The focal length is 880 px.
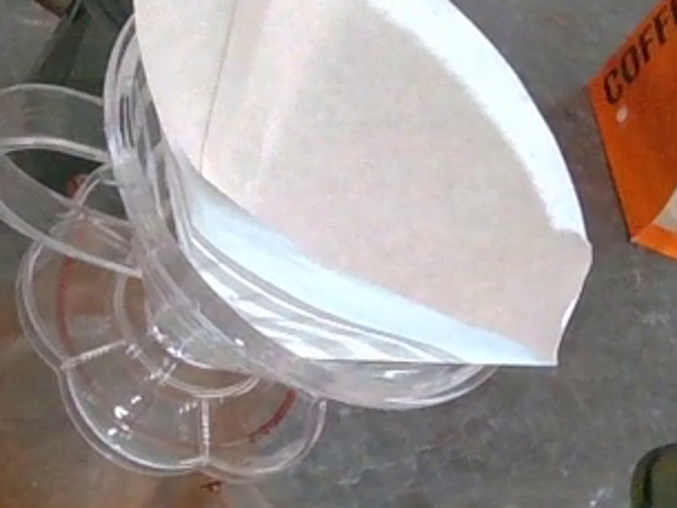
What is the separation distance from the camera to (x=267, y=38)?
178 mm

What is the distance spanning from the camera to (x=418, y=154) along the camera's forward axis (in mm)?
184

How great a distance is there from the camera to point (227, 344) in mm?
159

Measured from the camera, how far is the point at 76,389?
21.0 cm

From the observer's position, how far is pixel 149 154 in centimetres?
14.9

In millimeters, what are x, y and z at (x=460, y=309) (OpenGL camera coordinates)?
(22, -10, -159)

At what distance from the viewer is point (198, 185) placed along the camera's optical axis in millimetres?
141

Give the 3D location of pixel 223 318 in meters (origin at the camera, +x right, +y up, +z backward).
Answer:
(-0.020, -0.011, -0.151)

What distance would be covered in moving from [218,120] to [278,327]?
38 millimetres

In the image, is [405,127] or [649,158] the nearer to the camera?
[405,127]

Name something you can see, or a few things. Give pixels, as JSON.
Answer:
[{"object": "clear dripper", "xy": [271, 318]}]

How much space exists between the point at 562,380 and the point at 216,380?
278mm

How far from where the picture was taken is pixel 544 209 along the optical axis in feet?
0.636

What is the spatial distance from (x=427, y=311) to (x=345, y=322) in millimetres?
14

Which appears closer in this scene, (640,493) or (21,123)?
(21,123)

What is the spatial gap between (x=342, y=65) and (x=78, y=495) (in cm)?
17.6

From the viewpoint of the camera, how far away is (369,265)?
15.4cm
